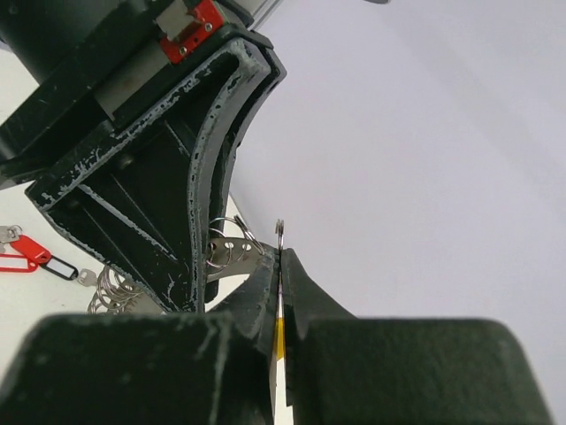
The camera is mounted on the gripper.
Checking: how far is the surface at (451, 280) from my camera right now (m)? Approx. 0.630 m
I'd like to know which is nearer the camera: the surface at (26, 84) or the surface at (252, 34). The surface at (252, 34)
From the camera's viewpoint, is the surface at (504, 82) closer in than the surface at (195, 91)? Answer yes or no. No
How much distance separates the camera from the surface at (53, 215) (m)? Approx. 0.130 m
What's the length of the vector from the surface at (320, 161) to the surface at (451, 280) (m)? Approx. 0.357 m
How far is the surface at (320, 161) from me, looking through this camera (m)? Approx. 0.767 m
